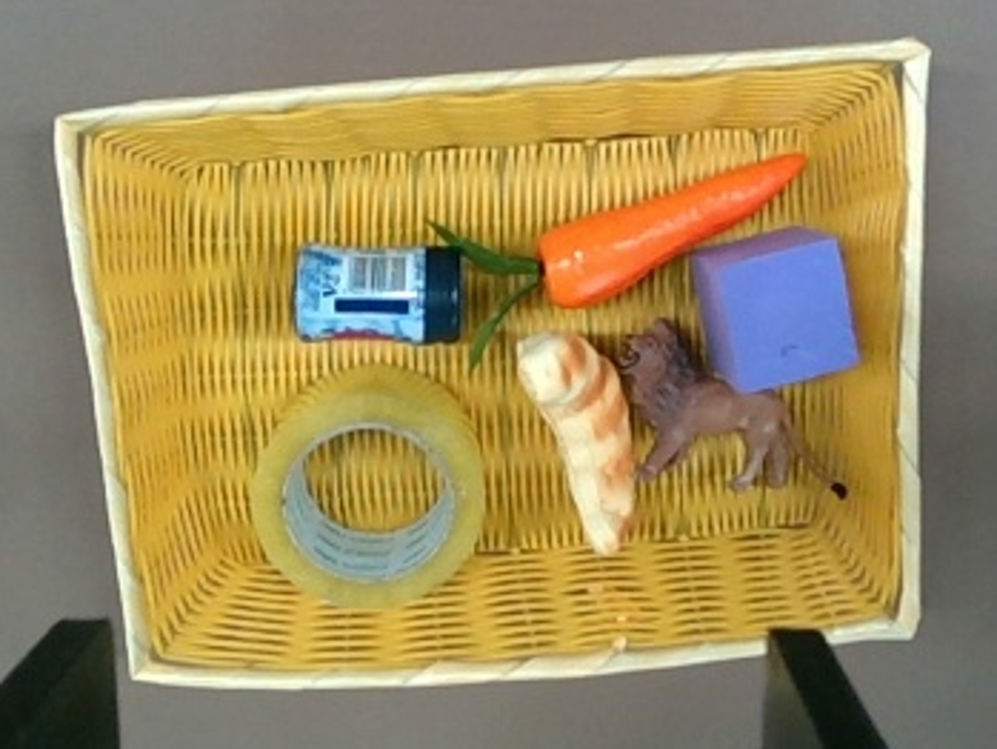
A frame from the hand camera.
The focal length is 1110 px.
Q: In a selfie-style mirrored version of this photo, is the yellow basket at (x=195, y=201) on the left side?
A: No
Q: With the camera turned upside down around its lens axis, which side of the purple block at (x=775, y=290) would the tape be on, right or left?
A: Right
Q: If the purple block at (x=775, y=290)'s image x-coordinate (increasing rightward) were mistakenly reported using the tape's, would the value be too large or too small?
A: Too small
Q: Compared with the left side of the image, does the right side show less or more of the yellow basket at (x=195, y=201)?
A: Less
